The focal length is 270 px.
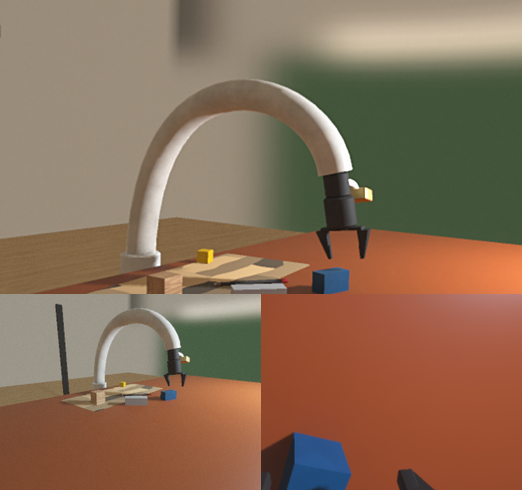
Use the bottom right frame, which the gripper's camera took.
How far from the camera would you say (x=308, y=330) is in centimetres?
14.8

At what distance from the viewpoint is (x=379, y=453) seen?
0.19 meters

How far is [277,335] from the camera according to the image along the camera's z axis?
0.467ft

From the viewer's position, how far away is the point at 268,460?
0.534ft
